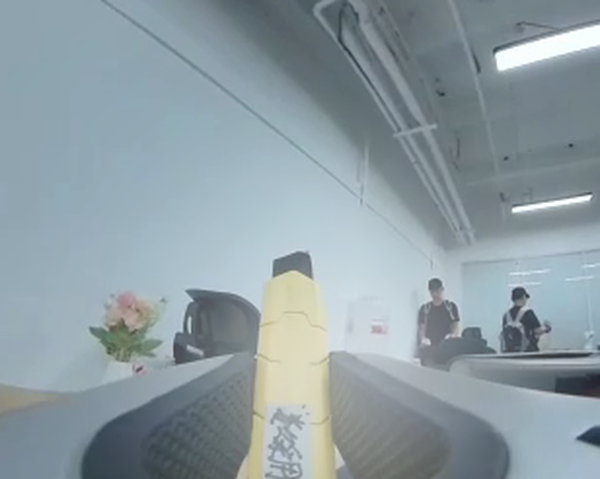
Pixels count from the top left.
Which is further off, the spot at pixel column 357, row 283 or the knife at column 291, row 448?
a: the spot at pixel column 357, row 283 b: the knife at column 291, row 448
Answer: a
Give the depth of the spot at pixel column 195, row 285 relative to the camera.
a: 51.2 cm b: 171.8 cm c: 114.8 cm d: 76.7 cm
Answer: c
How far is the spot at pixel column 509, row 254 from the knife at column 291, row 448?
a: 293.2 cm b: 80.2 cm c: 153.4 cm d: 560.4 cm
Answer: d
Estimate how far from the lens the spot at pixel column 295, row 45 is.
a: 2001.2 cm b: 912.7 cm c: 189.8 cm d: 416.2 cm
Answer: c
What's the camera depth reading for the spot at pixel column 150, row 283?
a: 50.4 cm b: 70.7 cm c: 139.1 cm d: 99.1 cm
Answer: d
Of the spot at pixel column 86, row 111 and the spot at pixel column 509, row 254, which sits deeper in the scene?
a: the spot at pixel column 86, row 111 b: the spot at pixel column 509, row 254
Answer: b
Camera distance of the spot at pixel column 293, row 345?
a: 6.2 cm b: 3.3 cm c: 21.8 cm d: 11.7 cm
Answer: d
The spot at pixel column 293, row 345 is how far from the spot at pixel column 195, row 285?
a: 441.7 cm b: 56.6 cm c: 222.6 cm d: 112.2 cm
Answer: d
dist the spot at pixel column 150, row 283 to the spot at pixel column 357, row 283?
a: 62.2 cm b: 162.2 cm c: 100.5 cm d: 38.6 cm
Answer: b
